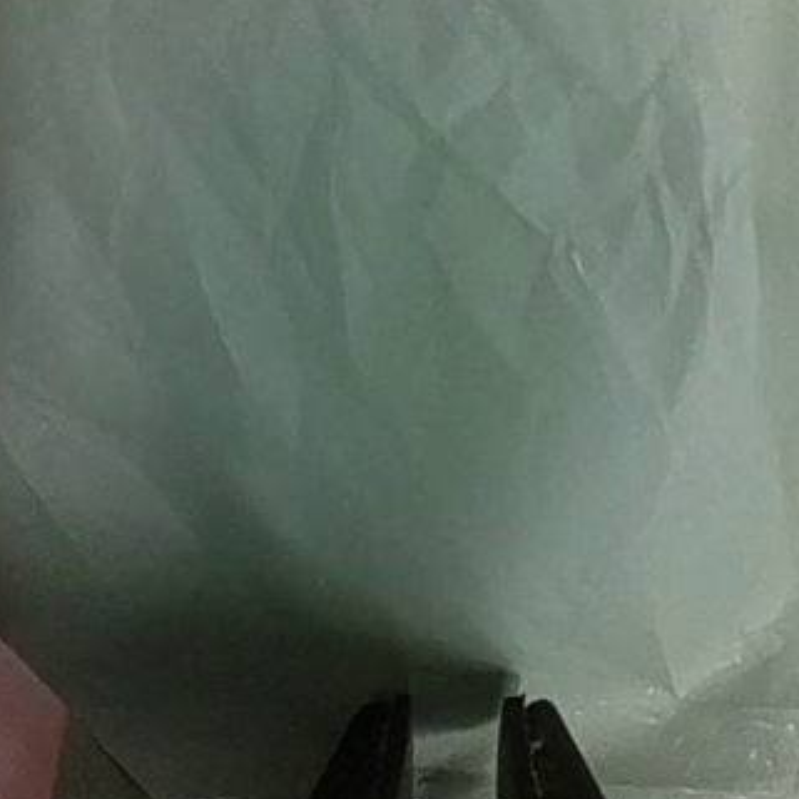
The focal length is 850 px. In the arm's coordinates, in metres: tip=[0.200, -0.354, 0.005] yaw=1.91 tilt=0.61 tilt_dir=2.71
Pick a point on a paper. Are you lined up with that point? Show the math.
Paper: pixel (441, 205)
Spot straight below the gripper: (461, 721)
Gap right in the image ≈ -0.002 m
Gap up in the image ≈ 0.062 m
Image right, in the arm's axes = (cos(yaw), sin(yaw)) = (cos(1.91), sin(1.91)) = (-0.333, 0.943)
Image up, in the arm's axes = (-sin(yaw), cos(yaw)) = (-0.943, -0.333)
Move = gap right * image right + gap up * image up = -0.002 * (-0.333, 0.943) + 0.062 * (-0.943, -0.333) = (-0.058, -0.023) m
Target = tip + move = (0.200, -0.354) + (-0.058, -0.023) = (0.142, -0.377) m
Distance to move = sqrt((-0.058)^2 + (-0.023)^2) = 0.062 m
Lined up (within 0.02 m)? 0.062 >= 0.02, so no
